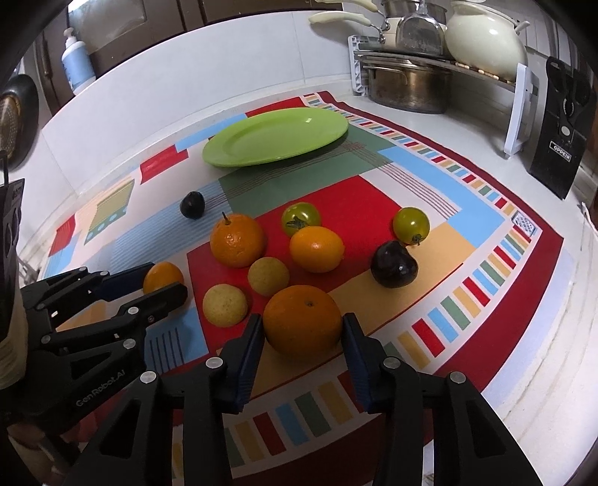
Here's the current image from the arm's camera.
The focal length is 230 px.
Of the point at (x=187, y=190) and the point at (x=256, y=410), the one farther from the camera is the point at (x=187, y=190).
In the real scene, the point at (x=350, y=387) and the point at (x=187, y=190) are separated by 11.3 in, point to point.
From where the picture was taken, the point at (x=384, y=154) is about 9.9 in away.
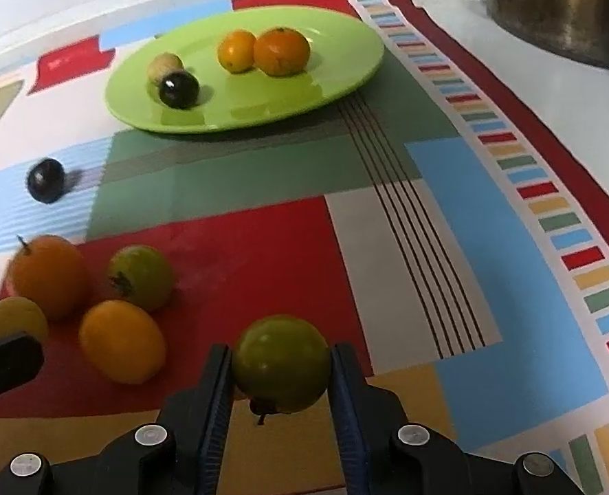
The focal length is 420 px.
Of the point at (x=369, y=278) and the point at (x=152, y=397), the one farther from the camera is the point at (x=369, y=278).
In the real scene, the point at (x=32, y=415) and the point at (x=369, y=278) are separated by 6.4 in, point to point.
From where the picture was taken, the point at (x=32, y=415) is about 5.8 in away.
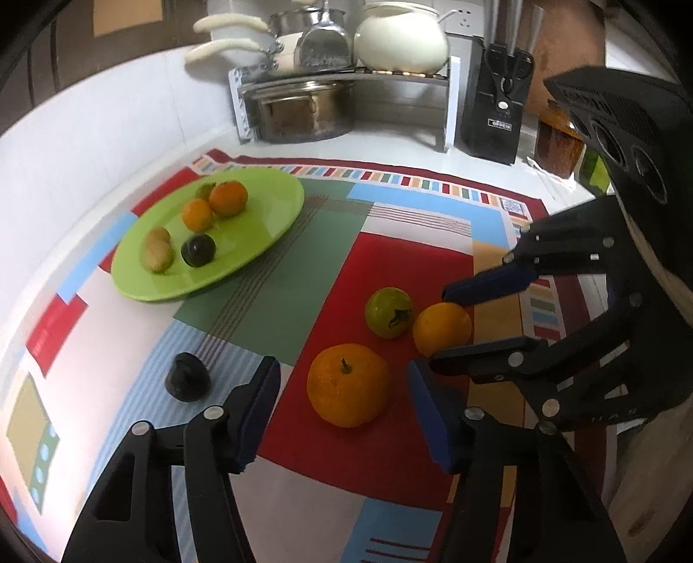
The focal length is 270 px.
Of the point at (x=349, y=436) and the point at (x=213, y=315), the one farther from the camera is the point at (x=213, y=315).
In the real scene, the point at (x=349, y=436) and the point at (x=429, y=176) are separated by 12.1 in, point to point.
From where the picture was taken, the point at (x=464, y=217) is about 9.5 in away.
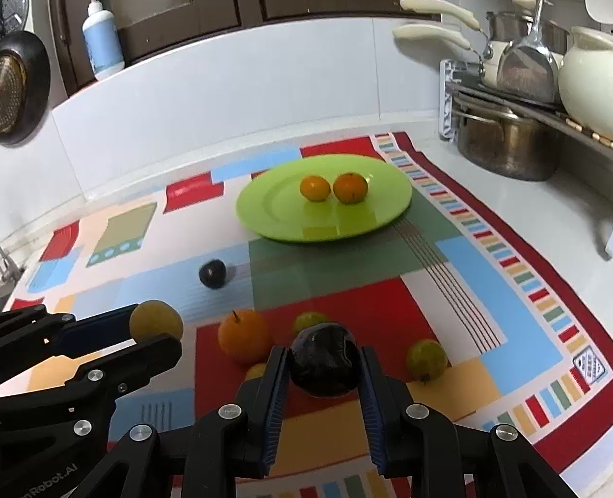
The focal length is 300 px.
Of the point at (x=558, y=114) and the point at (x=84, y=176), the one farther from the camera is the point at (x=84, y=176).
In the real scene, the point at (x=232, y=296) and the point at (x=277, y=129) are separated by 13.4 in, point to point.
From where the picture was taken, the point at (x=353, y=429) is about 6.4 in away.
